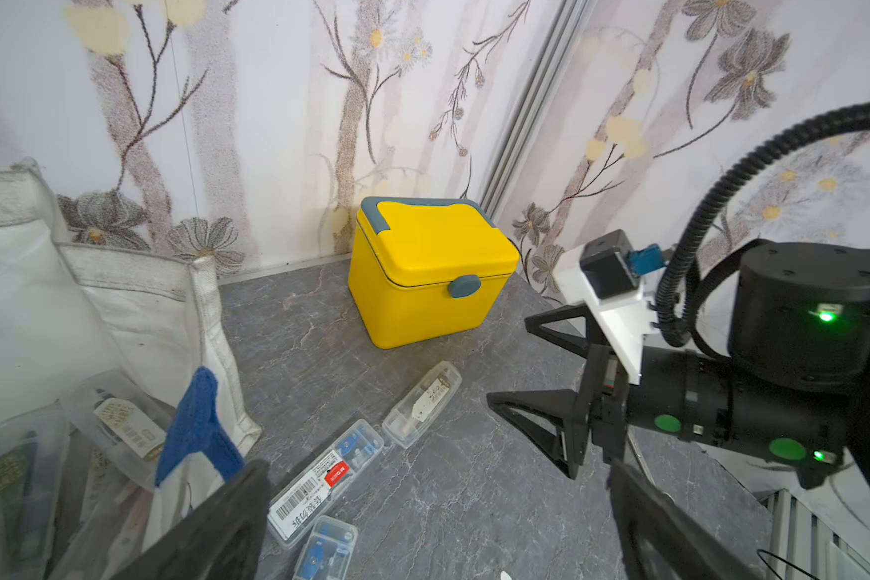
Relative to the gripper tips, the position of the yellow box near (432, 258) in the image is higher.
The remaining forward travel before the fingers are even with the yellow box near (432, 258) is 313 mm.
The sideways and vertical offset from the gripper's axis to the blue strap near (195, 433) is 103 mm left and 28 mm down.
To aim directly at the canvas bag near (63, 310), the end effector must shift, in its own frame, down.
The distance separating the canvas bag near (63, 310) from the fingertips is 315 mm.
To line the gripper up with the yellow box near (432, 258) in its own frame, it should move 7 mm left and 67 mm down.
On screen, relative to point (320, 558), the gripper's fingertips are higher.
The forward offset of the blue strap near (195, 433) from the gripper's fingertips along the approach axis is 38 mm.
